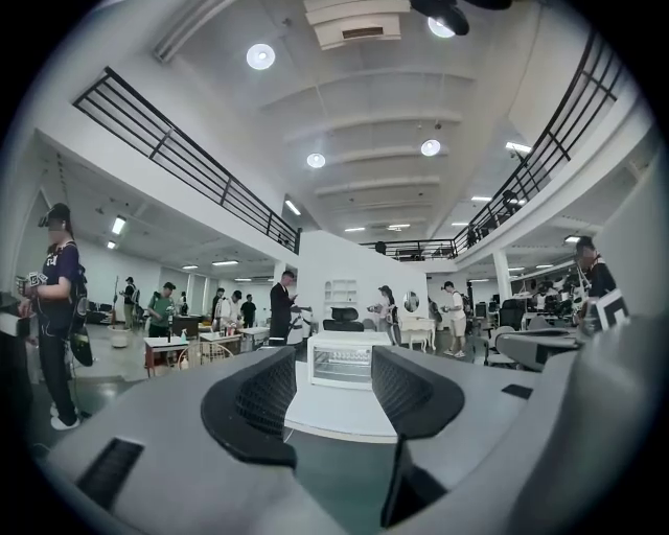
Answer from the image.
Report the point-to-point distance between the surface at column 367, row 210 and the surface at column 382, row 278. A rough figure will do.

Somewhere around 4.8 m.

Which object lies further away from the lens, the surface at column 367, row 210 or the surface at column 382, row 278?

The surface at column 367, row 210.

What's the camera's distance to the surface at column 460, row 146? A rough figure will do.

It's roughly 3.4 m from the lens.

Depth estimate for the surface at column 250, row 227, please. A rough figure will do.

Around 3.2 m.

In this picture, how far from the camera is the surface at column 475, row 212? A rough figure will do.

The surface at column 475, row 212 sits about 6.0 m away.

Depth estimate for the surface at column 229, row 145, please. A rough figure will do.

2.6 m, roughly.

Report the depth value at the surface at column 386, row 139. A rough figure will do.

Around 4.2 m.

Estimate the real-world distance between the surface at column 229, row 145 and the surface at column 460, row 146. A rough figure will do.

My estimate is 6.5 m.

